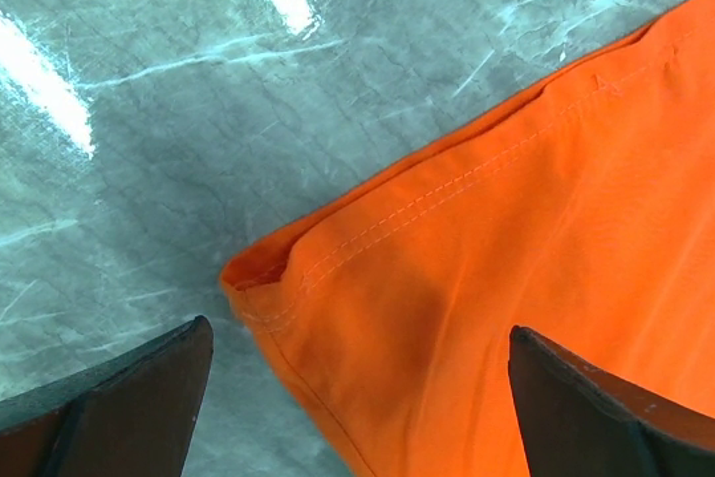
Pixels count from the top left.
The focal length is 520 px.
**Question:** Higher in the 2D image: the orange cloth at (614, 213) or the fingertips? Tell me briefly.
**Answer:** In the 2D image, the orange cloth at (614, 213) appears higher than the fingertips.

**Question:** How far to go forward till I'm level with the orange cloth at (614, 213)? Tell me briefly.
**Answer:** About 3.0 inches.

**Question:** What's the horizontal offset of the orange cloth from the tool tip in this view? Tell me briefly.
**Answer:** Probably 4.0 inches to the right.

